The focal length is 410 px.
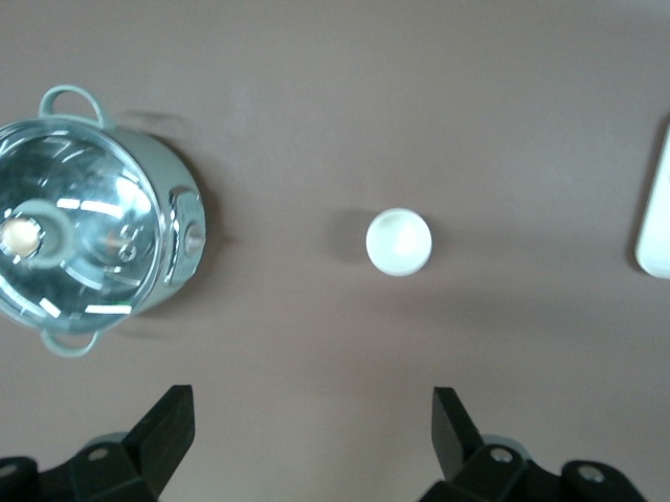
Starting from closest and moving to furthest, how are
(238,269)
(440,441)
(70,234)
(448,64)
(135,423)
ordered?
(440,441) < (70,234) < (448,64) < (238,269) < (135,423)

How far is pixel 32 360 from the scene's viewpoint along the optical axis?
0.62m

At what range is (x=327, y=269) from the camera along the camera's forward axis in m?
0.58

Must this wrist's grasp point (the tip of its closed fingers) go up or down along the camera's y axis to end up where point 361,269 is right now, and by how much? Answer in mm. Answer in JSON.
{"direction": "up", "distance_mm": 43}

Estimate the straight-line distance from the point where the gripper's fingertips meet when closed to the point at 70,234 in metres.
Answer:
0.38

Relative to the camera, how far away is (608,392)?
58.9 centimetres

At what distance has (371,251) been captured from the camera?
48.7 centimetres

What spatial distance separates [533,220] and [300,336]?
0.36 metres

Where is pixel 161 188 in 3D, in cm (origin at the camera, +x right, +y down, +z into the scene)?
(-19.6, -7.4, 44.8)

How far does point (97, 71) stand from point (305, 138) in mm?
295

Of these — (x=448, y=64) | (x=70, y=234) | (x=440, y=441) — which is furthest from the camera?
(x=448, y=64)

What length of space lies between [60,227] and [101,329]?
12.7 cm

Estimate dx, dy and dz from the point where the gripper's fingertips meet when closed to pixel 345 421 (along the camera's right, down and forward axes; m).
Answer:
(0.022, 0.191, 0.452)

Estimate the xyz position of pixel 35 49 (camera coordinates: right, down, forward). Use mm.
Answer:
(-408, -277, 543)

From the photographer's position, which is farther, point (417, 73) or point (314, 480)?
point (314, 480)

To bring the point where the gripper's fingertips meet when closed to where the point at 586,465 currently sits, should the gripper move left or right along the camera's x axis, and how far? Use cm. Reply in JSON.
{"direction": "right", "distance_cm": 7.1}

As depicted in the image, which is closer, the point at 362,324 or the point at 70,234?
the point at 70,234

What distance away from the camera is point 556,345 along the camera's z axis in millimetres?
581

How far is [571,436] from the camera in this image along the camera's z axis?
0.60 m

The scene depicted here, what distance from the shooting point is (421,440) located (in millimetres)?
616

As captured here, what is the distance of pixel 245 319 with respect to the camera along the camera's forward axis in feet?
1.96

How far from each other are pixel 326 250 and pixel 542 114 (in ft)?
1.11

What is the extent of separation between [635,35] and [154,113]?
0.63 metres

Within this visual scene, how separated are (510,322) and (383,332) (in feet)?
0.59

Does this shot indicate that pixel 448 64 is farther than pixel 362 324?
No

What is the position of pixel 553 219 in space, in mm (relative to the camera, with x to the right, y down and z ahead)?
(294, -50, 551)

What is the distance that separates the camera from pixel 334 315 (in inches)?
23.18
